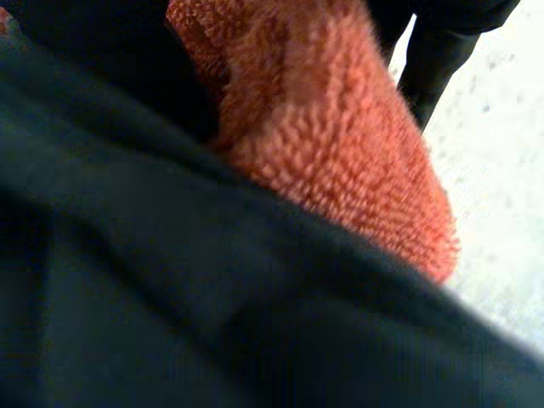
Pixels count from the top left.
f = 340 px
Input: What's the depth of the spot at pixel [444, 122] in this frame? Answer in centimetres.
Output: 50.5
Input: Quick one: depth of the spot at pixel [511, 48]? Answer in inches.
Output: 20.3
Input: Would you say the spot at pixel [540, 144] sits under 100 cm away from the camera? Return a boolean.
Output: True
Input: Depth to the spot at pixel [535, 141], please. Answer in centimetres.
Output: 49.8
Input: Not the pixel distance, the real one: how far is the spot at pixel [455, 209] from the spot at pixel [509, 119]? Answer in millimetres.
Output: 165
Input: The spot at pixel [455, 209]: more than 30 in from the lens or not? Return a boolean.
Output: False
